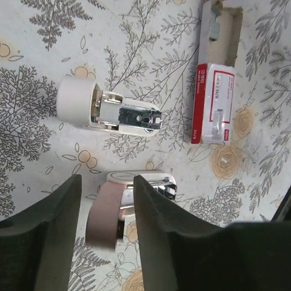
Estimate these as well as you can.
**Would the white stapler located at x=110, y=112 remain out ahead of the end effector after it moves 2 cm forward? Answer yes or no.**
yes

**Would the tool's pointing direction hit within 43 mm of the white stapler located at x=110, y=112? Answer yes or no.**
yes

